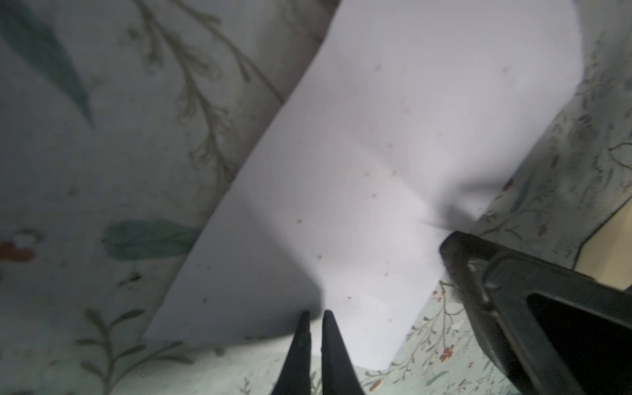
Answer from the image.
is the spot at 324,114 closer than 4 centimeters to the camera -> No.
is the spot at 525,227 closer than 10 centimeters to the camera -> No.
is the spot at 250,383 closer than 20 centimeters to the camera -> Yes.
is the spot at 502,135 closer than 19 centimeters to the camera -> Yes.
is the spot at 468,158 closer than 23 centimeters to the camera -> Yes.
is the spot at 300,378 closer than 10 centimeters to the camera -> Yes.
